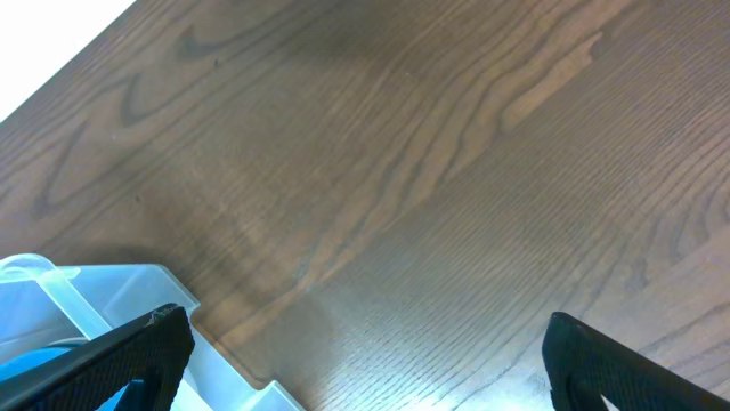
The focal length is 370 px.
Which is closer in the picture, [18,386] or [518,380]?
[18,386]

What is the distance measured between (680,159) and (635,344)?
0.16 meters

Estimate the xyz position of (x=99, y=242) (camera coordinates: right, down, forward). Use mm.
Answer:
(-272, 40, 381)

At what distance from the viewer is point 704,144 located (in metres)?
0.32

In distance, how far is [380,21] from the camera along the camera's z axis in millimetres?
354

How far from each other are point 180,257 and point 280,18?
25.8cm

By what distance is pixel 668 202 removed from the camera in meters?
0.32

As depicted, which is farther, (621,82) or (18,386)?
(621,82)

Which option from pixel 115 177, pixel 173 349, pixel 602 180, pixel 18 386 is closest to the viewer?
pixel 18 386

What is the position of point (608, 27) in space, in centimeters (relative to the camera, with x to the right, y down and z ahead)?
(22.1, -15.7, 32.8)

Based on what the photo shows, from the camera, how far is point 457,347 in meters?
0.33

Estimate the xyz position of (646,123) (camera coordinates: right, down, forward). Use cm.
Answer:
(24.9, -7.0, 32.1)

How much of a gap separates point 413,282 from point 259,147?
0.645 feet

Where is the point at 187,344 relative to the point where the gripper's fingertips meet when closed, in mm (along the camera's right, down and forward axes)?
(-48, 4, 6)

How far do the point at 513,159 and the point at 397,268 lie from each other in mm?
145

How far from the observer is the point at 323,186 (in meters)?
0.35

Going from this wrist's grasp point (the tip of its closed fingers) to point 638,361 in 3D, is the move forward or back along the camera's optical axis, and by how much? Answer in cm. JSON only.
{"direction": "back", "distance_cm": 2.9}

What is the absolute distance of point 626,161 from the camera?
1.056 ft

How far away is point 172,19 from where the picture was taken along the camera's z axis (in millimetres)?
380

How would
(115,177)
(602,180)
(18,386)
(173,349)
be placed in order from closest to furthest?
(18,386) < (173,349) < (602,180) < (115,177)

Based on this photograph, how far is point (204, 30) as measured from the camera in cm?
37.6

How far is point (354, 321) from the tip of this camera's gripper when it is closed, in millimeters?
262

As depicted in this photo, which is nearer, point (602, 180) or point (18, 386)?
point (18, 386)

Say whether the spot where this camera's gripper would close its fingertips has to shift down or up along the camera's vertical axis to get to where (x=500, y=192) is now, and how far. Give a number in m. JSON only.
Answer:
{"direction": "up", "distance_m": 0.045}

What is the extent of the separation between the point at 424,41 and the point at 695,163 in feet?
0.85

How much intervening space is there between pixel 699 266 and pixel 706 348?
6.9 cm

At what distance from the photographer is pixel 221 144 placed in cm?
36.9
